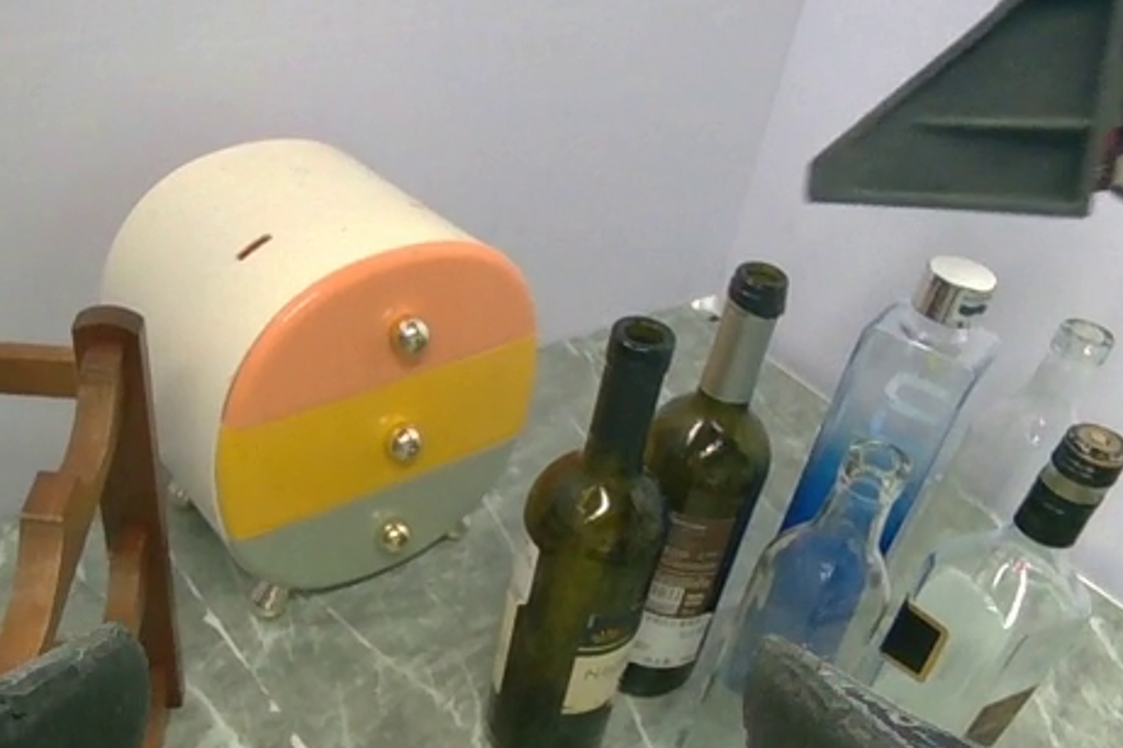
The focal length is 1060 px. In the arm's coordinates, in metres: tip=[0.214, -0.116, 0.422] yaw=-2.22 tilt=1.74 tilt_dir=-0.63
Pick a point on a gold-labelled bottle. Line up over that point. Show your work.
Gold-labelled bottle: pixel (590, 510)
Going straight down, the gripper lands: below the picture
Gap right in the picture ≈ 0.084 m
Gap up in the picture ≈ 0.291 m
Picture right, in the arm's axes = (cos(yaw), sin(yaw)) = (cos(-2.22), sin(-2.22)) = (-0.605, -0.797)
Picture up, in the arm's axes = (-sin(yaw), cos(yaw)) = (0.797, -0.605)
Move = gap right · picture right + gap up · picture up = 0.084 · (-0.605, -0.797) + 0.291 · (0.797, -0.605) = (0.181, -0.243) m
New position = tip + move = (0.214, -0.116) + (0.181, -0.243) = (0.395, -0.359) m
Distance to move = √(0.181² + (-0.243)²) = 0.303 m
Already lined up (within 0.02 m)? 0.303 ≥ 0.02, so no
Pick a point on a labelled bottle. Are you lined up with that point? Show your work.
Labelled bottle: pixel (705, 447)
Going straight down, the gripper lands: below the picture
Gap right in the picture ≈ 0.153 m
Gap up in the picture ≈ 0.356 m
Picture right, in the arm's axes = (cos(yaw), sin(yaw)) = (cos(-2.22), sin(-2.22)) = (-0.605, -0.797)
Picture up, in the arm's axes = (-sin(yaw), cos(yaw)) = (0.797, -0.605)
Move = gap right · picture right + gap up · picture up = 0.153 · (-0.605, -0.797) + 0.356 · (0.797, -0.605) = (0.191, -0.337) m
New position = tip + move = (0.214, -0.116) + (0.191, -0.337) = (0.405, -0.453) m
Distance to move = √(0.191² + (-0.337)²) = 0.387 m
Lined up (within 0.02 m)? 0.387 ≥ 0.02, so no
